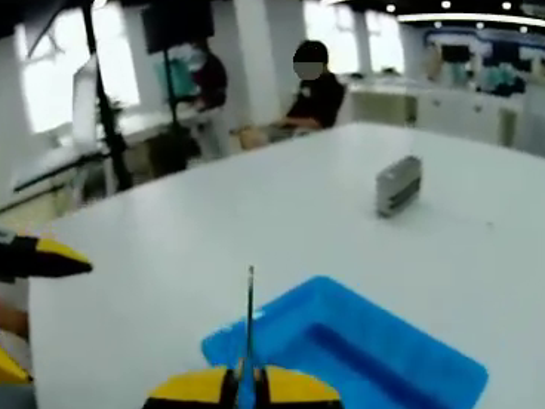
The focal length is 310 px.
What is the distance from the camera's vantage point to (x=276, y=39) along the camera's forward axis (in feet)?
11.126

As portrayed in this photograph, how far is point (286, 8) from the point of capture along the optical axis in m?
3.344

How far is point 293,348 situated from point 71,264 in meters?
0.193

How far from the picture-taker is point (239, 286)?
0.340 metres

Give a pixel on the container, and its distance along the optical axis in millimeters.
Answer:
(416, 357), 187 millimeters

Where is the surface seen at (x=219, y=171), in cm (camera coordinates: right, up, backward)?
(-12.6, 8.1, -75.0)

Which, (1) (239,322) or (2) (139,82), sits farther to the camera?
(2) (139,82)

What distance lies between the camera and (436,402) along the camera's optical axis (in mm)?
173

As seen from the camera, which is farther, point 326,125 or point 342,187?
point 326,125

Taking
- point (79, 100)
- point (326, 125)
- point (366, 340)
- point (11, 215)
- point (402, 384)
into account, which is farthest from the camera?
point (11, 215)

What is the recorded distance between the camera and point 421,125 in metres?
2.394

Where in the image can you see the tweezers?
(249, 332)

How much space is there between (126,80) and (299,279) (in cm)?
399.3

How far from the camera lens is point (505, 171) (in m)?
0.588

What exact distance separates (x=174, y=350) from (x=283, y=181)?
43.3 cm

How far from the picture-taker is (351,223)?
17.79 inches

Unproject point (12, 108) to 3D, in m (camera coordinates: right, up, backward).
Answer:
(-3.032, 1.184, -2.642)

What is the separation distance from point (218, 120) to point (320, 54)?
35.53 inches

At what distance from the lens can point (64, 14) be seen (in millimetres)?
2705
